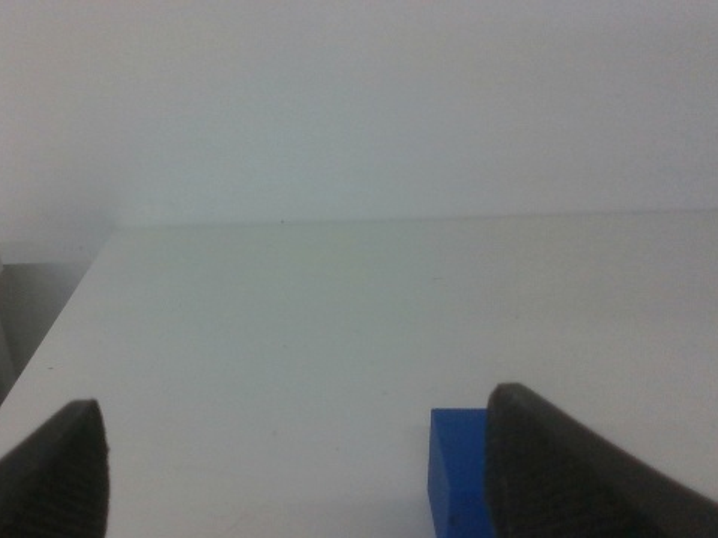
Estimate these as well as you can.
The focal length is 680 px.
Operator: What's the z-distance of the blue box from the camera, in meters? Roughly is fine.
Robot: 0.28
